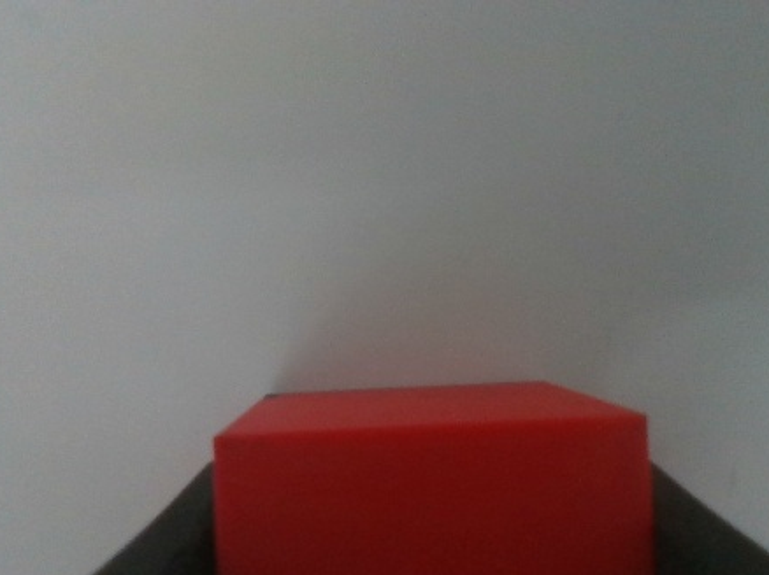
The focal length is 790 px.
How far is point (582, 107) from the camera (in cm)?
15.3
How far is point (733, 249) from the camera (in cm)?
15.4
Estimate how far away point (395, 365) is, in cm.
15.1
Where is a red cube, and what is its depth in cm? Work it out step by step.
Pixel: (431, 509)
Opposite edges: (215, 506), (650, 506)
Size in the image = 650 - 215 = 435 px
Physical size ≈ 5.3 cm
Depth = focal length * physical size / size in the image = 790 * 5.3 / 435 = 9.6 cm
